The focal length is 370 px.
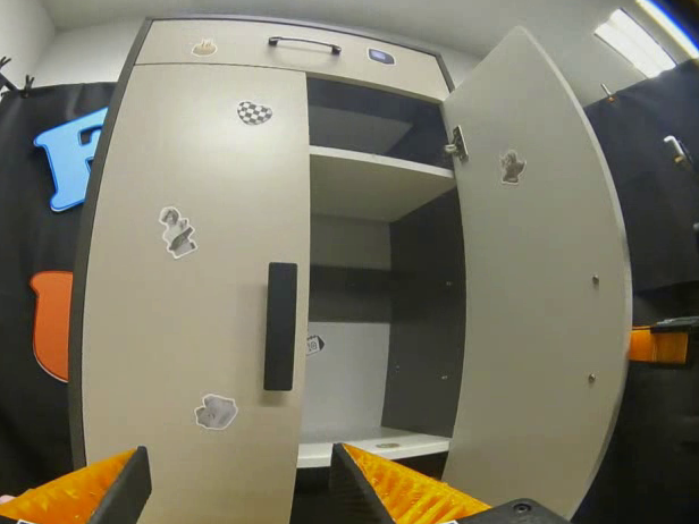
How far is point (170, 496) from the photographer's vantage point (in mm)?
277

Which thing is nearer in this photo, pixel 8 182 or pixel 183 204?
pixel 183 204

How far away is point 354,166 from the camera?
472mm

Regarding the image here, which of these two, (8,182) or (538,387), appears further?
(8,182)

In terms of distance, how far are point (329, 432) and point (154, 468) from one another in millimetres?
408

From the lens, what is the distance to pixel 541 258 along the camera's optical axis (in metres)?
0.353

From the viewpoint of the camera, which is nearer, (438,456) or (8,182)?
(438,456)

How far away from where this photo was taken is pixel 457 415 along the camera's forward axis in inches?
17.68

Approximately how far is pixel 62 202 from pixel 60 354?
416 millimetres

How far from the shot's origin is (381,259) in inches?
29.12

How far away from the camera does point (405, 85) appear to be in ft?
1.654

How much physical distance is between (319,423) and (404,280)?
0.356 meters

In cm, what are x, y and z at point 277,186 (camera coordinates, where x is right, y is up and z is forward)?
(-7.6, 9.5, 38.8)

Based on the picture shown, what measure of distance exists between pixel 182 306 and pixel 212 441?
16.4cm

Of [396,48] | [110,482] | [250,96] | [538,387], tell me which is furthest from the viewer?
[396,48]

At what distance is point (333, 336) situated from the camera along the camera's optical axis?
0.686 metres

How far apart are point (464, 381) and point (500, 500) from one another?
19.1cm

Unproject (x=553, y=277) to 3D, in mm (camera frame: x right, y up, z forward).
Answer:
(214, -12, 335)

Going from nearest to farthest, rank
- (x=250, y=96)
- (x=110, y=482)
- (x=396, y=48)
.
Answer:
(x=110, y=482)
(x=250, y=96)
(x=396, y=48)

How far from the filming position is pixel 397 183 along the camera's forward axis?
0.534 metres

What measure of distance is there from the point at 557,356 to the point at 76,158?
103.8 cm

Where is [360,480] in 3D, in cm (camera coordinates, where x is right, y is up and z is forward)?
(0.9, -8.7, 10.8)

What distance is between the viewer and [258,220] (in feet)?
1.218
